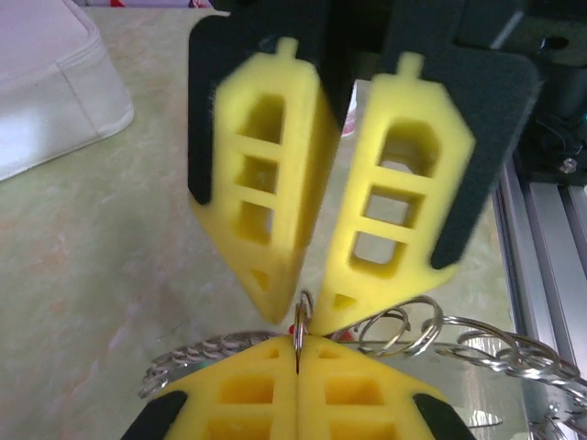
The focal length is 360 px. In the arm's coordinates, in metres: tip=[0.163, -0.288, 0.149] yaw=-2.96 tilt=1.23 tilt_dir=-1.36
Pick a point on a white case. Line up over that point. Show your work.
White case: pixel (64, 95)
Where the gripper would land: (318, 436)
Gap right in the picture ≈ -0.233 m
Gap up in the picture ≈ 0.271 m
Picture right, in the arm's axes = (cos(yaw), sin(yaw)) = (cos(-2.96), sin(-2.96)) = (-0.984, -0.181)
Picture up, in the arm's axes = (-sin(yaw), cos(yaw)) = (0.181, -0.984)
Move = gap right × picture right + gap up × picture up = -0.233 × (-0.984, -0.181) + 0.271 × (0.181, -0.984) = (0.278, -0.224) m
Goal = tip + move = (0.163, -0.288) + (0.278, -0.224) = (0.441, -0.512) m
Length of the move = √(0.278² + (-0.224)²) = 0.357 m
Lined up already (within 0.02 m)? 0.357 ≥ 0.02, so no
